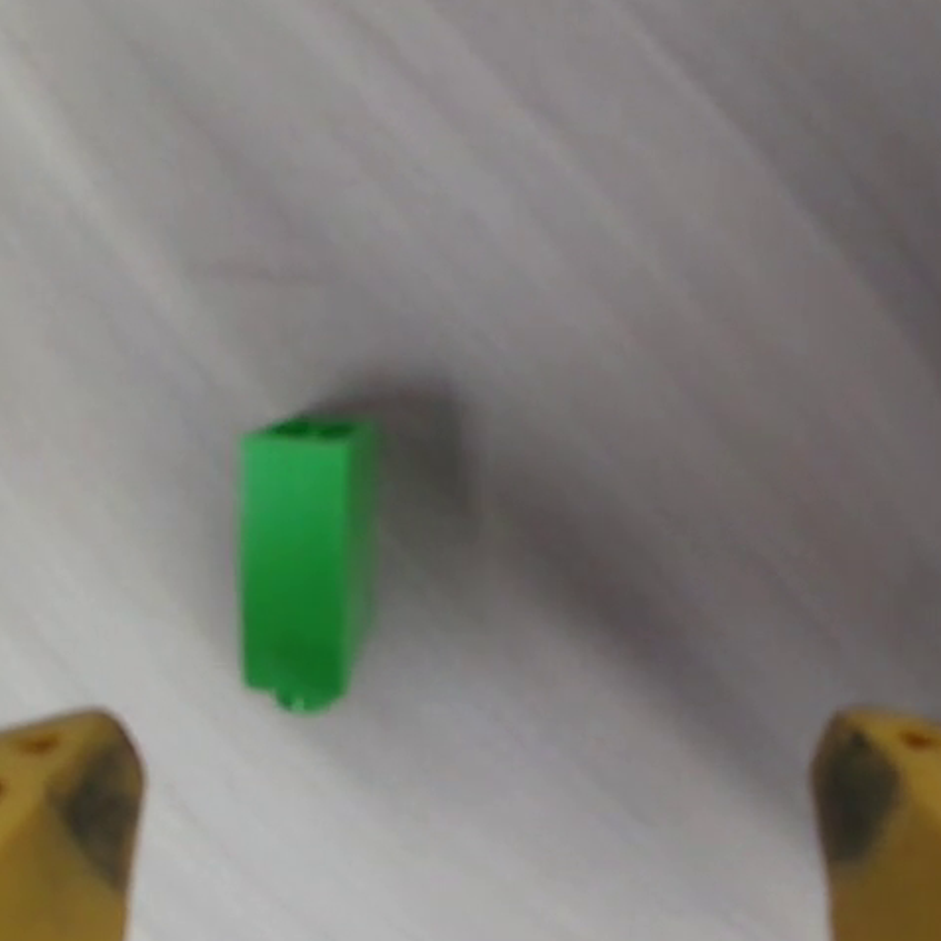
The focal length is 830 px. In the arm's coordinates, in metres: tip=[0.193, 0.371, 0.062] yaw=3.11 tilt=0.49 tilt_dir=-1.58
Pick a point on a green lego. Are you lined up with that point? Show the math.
Green lego: pixel (306, 563)
Where the gripper would land: (501, 638)
Offset right in the image ~ -0.027 m
Offset up in the image ~ 0.021 m
Image right, in the arm's axes = (cos(yaw), sin(yaw)) = (cos(3.11), sin(3.11)) = (-1.000, 0.032)
Image up, in the arm's axes = (-sin(yaw), cos(yaw)) = (-0.032, -1.000)
Move = offset right * image right + offset up * image up = -0.027 * (-1.000, 0.032) + 0.021 * (-0.032, -1.000) = (0.026, -0.022) m
New position = tip + move = (0.193, 0.371) + (0.026, -0.022) = (0.219, 0.349) m
Length of the move = sqrt(0.026**2 + (-0.022)**2) = 0.034 m
Lined up (within 0.02 m)? 0.034 >= 0.02, so no
